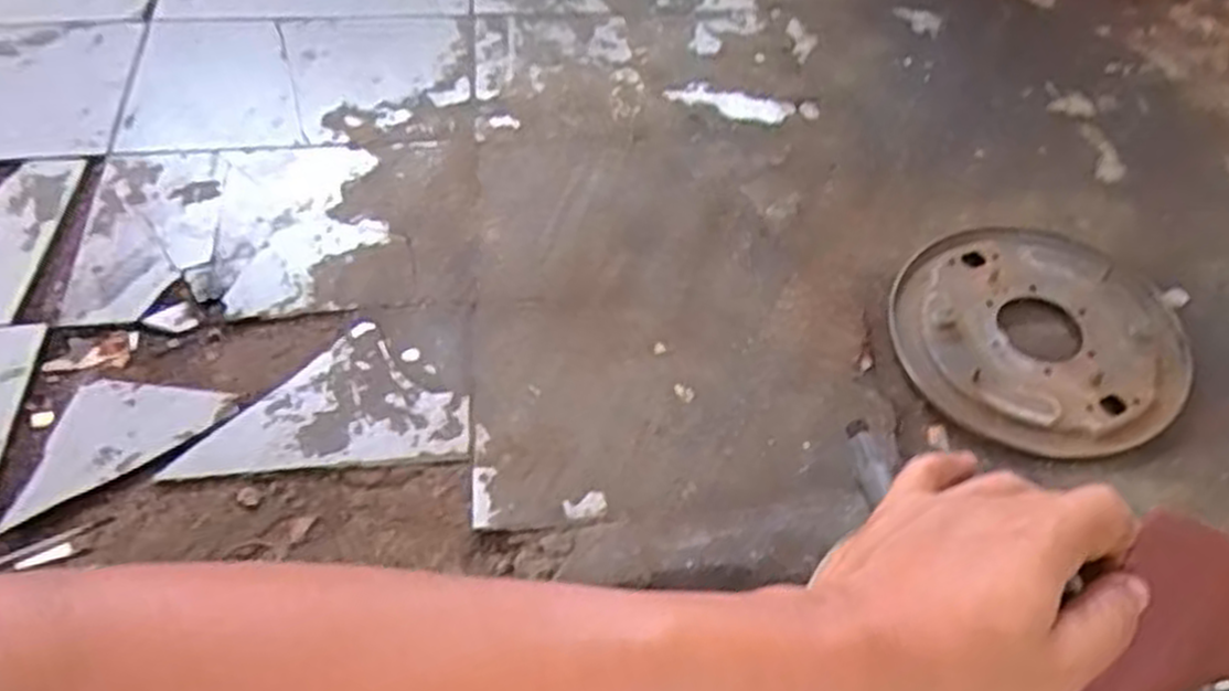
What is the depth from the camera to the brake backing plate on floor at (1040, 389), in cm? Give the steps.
Opposite edges: (892, 346), (1191, 346)
True size across the view ≈ 31.7 cm
Size in pixels = 1191 − 892 = 299 px
Focal length ≈ 870 px
Distance = focal length × true size ÷ size in pixels = 870 × 31.7 ÷ 299 = 92.2 cm
